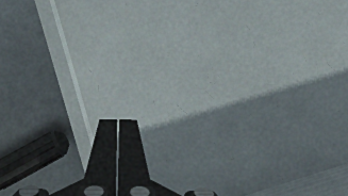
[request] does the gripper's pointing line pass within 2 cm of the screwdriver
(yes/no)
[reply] No
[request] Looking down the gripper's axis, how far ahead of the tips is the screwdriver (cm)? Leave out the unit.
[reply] 3.5
